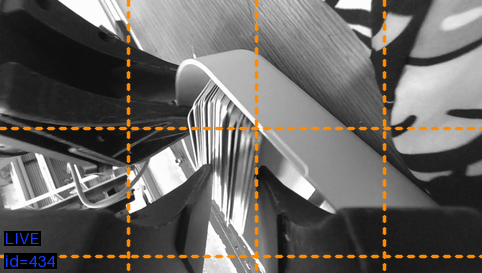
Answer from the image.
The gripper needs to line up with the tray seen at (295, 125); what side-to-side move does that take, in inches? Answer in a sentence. The side offset from the fingertips to the tray seen at (295, 125) works out to 1 in right.
